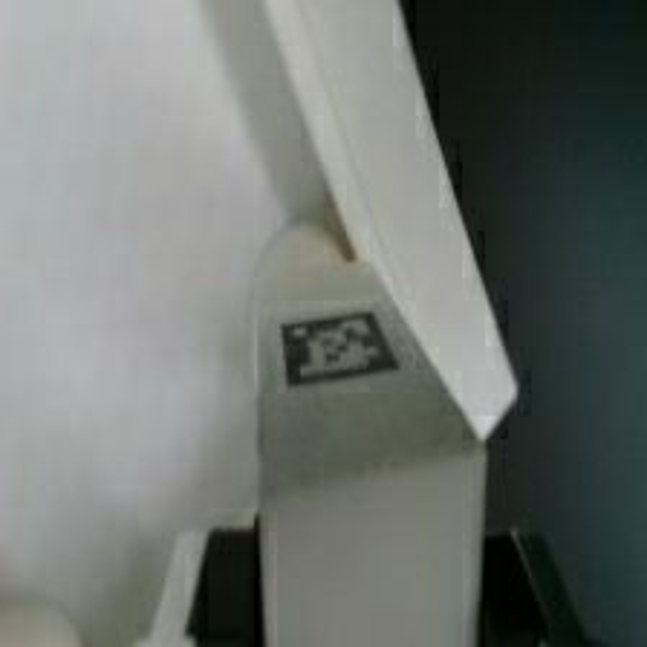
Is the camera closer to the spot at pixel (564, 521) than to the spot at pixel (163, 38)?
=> Nope.
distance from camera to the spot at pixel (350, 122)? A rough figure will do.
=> 12 centimetres.
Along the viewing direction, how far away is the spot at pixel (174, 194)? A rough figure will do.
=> 14 centimetres.
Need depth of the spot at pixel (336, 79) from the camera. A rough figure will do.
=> 11 centimetres.
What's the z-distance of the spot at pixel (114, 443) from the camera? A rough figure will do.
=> 15 centimetres.
